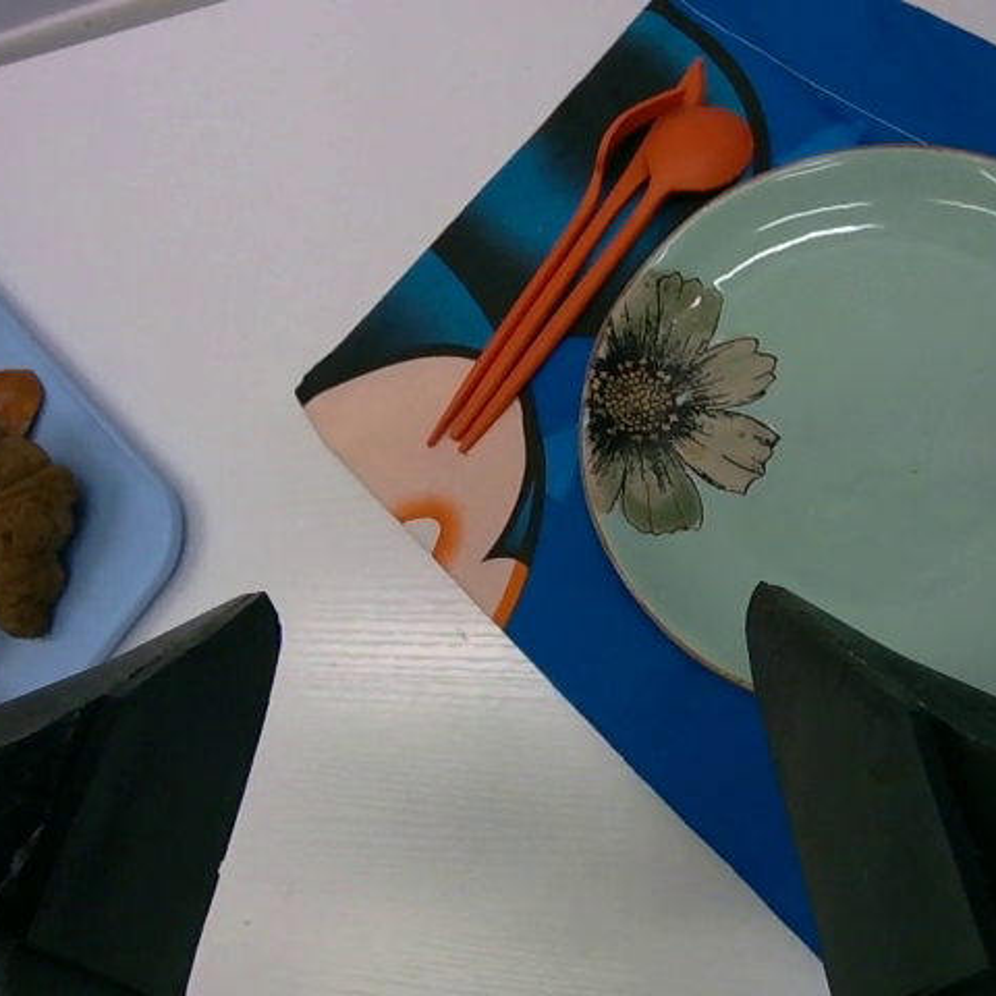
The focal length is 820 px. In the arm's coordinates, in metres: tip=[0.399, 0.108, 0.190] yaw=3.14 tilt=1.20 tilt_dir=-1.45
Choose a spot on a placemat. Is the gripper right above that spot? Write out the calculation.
Placemat: at (822, 73)
Where the gripper would land: (667, 681)
Gap right in the image ~ 0.079 m
Gap up in the image ~ 0.232 m
Image right, in the arm's axes = (cos(yaw), sin(yaw)) = (cos(3.14), sin(3.14)) = (-1.000, 0.002)
Image up, in the arm's axes = (-sin(yaw), cos(yaw)) = (-0.002, -1.000)
Move = gap right * image right + gap up * image up = 0.079 * (-1.000, 0.002) + 0.232 * (-0.002, -1.000) = (-0.079, -0.232) m
New position = tip + move = (0.399, 0.108) + (-0.079, -0.232) = (0.320, -0.124) m
Distance to move = sqrt((-0.079)**2 + (-0.232)**2) = 0.245 m
Lined up (within 0.02 m)? 0.245 >= 0.02, so no
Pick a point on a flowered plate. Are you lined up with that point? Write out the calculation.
Flowered plate: at (893, 389)
Where the gripper would land: (667, 681)
Gap right in the image ~ 0.086 m
Gap up in the image ~ 0.094 m
Image right, in the arm's axes = (cos(yaw), sin(yaw)) = (cos(3.14), sin(3.14)) = (-1.000, 0.002)
Image up, in the arm's axes = (-sin(yaw), cos(yaw)) = (-0.002, -1.000)
Move = gap right * image right + gap up * image up = 0.086 * (-1.000, 0.002) + 0.094 * (-0.002, -1.000) = (-0.086, -0.094) m
New position = tip + move = (0.399, 0.108) + (-0.086, -0.094) = (0.313, 0.014) m
Distance to move = sqrt((-0.086)**2 + (-0.094)**2) = 0.127 m
Lined up (within 0.02 m)? 0.127 >= 0.02, so no
